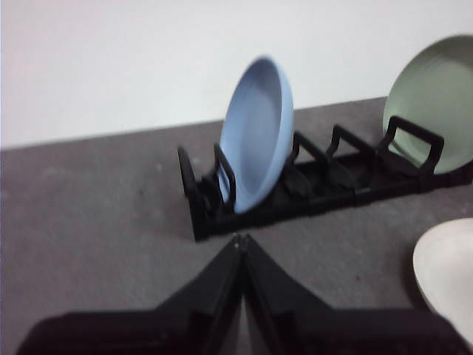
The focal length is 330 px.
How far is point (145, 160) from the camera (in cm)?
60.9
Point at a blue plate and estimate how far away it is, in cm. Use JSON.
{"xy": [256, 131], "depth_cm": 45.0}
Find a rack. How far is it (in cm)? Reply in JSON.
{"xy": [352, 177], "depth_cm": 47.3}
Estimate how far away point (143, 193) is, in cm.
51.1
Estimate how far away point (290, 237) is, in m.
0.404
